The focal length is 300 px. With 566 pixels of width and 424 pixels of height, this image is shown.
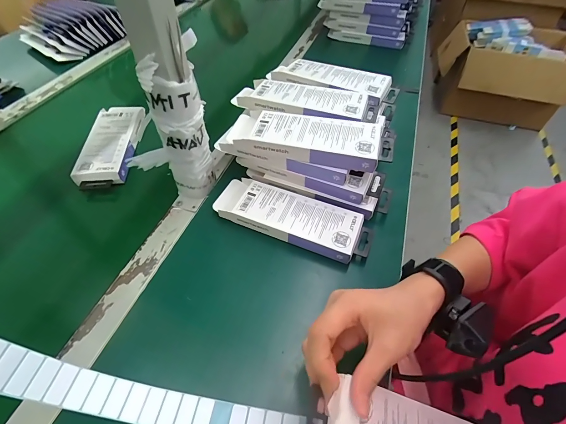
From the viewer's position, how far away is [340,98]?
453 millimetres

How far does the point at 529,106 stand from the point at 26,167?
214.4cm

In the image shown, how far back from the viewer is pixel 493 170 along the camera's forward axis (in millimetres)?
1562

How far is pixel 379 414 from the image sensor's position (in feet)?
0.79

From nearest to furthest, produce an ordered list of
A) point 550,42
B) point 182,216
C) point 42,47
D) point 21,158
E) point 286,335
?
point 286,335
point 182,216
point 21,158
point 42,47
point 550,42

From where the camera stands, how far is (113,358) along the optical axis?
306 mm

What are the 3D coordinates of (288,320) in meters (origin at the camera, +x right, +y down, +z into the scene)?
(0.007, 0.128, 0.353)

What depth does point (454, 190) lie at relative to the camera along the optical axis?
4.869 feet

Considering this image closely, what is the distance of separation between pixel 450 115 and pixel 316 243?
6.019 feet

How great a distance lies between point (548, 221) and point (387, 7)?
0.70m

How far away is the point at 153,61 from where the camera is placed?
0.29m

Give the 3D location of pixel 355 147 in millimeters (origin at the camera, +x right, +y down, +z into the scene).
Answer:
(94, -83, 384)

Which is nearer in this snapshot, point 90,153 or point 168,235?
point 168,235

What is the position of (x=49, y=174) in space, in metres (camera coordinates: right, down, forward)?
(-0.534, -0.085, 0.689)

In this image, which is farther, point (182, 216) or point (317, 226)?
point (182, 216)

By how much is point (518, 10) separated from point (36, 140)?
225.8cm

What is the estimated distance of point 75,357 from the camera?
1.036 ft

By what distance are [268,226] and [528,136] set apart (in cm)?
195.8

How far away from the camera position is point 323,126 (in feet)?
1.33

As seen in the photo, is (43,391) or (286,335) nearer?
(43,391)

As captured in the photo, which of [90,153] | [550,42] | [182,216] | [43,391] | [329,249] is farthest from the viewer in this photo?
[550,42]

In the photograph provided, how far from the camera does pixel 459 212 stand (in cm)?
138.3

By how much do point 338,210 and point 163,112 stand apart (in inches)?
10.07
